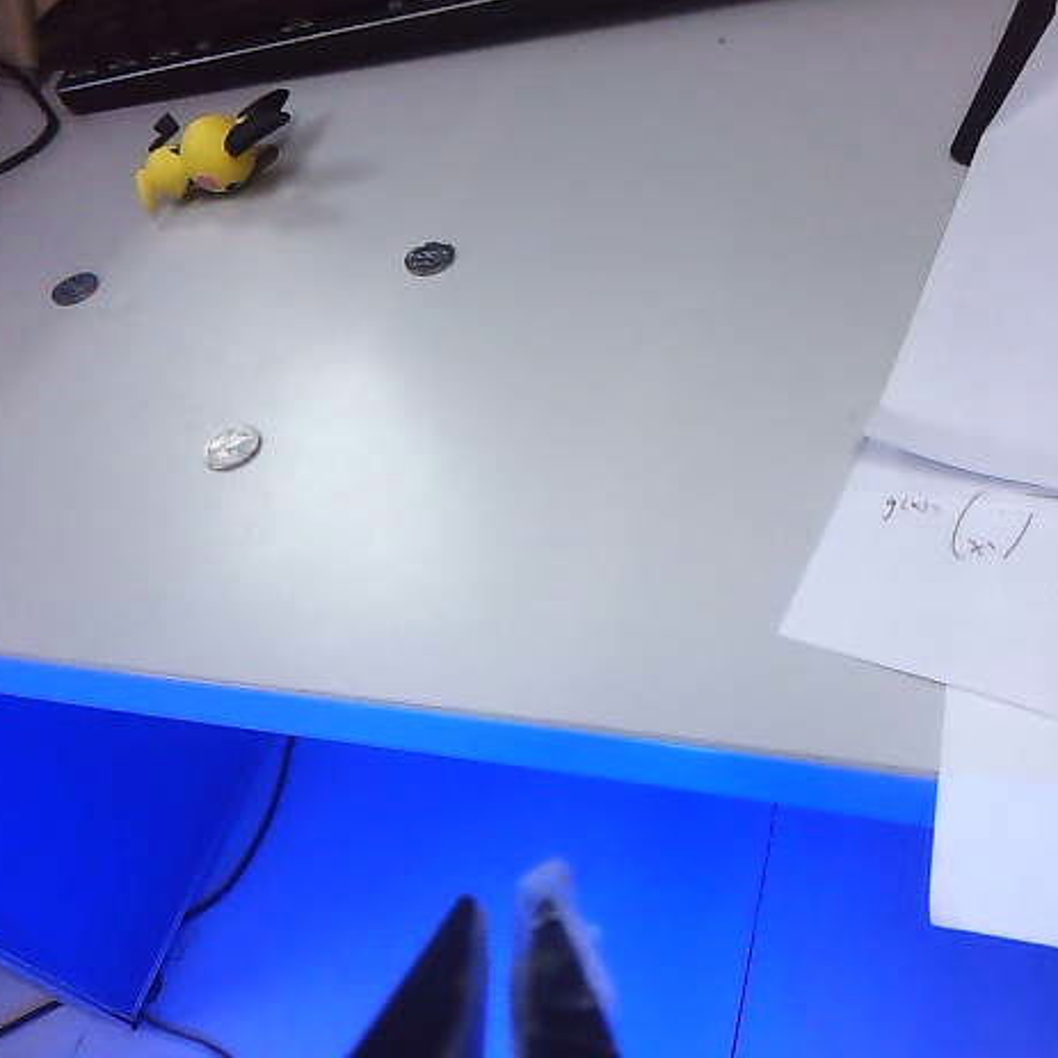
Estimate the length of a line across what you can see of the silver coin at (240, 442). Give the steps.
True span: about 1.9 cm
Edges: (207, 460), (260, 433)
Apparent span = sqrt((260 - 207)^2 + (460 - 433)^2) = 59 px
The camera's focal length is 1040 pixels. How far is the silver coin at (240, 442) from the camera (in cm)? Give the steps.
Distance from the camera = focal length * true span / apparent span = 1040 * 1.9 / 59 = 33.5 cm
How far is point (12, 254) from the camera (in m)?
0.449
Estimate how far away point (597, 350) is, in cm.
33.5
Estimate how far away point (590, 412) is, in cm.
31.8
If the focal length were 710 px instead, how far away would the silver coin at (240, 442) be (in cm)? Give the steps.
Distance from the camera = focal length * true span / apparent span = 710 * 1.9 / 59 = 22.9 cm
